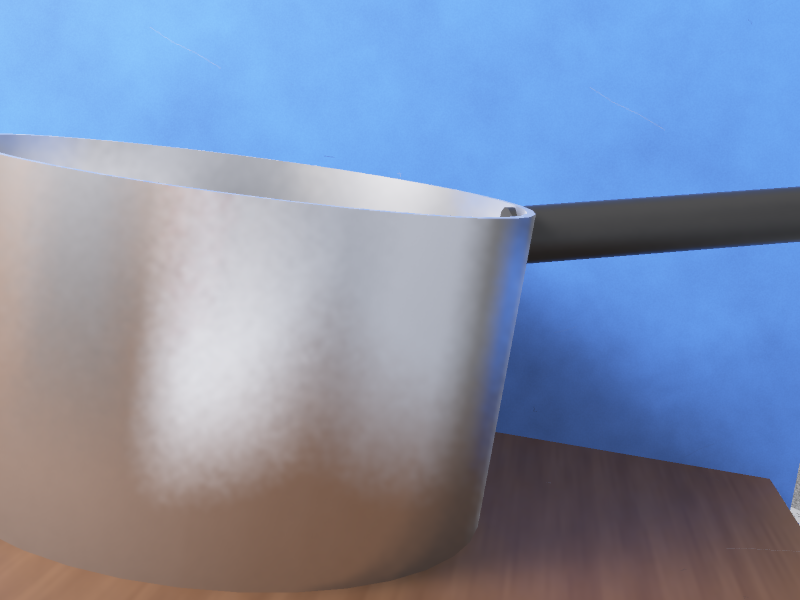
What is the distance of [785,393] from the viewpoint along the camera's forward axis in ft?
1.711

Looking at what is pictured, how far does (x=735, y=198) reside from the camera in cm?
43.6

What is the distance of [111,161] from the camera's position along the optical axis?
471 millimetres

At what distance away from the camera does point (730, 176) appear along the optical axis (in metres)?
0.511

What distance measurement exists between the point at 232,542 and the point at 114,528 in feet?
0.112

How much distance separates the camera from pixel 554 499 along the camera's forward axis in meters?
0.454

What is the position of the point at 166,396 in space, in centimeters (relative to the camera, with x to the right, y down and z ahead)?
(-6.5, 2.7, 31.7)

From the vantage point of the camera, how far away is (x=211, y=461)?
0.320 m

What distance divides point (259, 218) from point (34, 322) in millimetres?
75

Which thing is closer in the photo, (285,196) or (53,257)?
(53,257)

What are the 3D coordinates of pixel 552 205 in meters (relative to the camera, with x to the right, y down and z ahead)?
(0.057, -0.036, 0.426)

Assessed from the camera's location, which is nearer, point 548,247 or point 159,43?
point 548,247

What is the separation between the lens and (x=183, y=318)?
0.312 meters

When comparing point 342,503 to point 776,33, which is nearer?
point 342,503

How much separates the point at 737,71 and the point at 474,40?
11.8 centimetres

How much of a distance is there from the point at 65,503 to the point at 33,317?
55mm

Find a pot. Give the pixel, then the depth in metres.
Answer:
[274, 355], 0.316 metres

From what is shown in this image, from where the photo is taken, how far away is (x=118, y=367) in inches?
12.49
